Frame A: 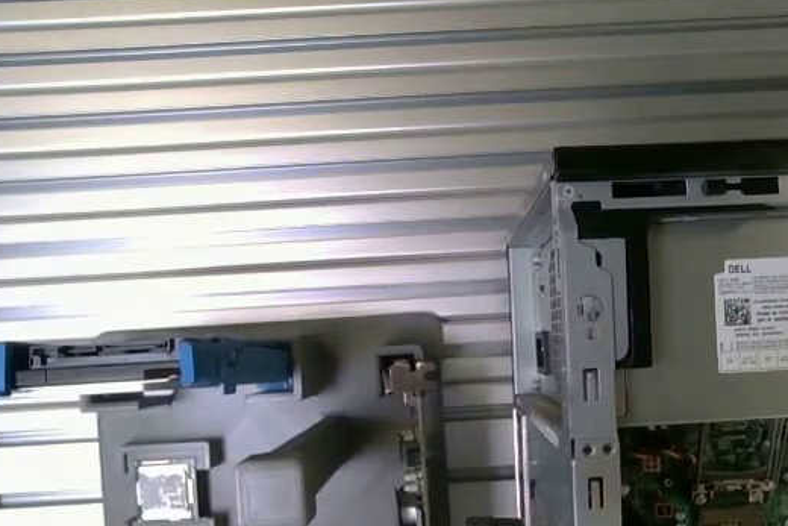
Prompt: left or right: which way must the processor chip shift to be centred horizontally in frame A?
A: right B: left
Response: A: right

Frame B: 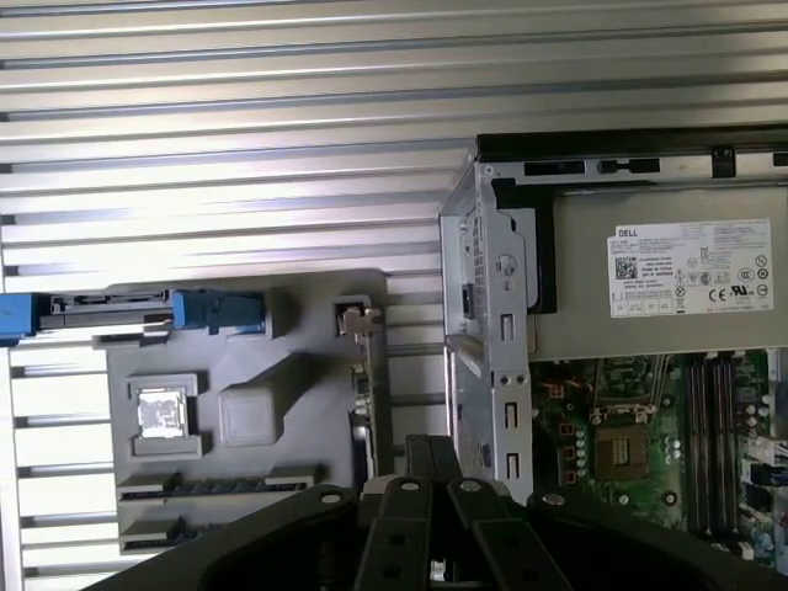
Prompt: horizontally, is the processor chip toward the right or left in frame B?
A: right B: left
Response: B: left

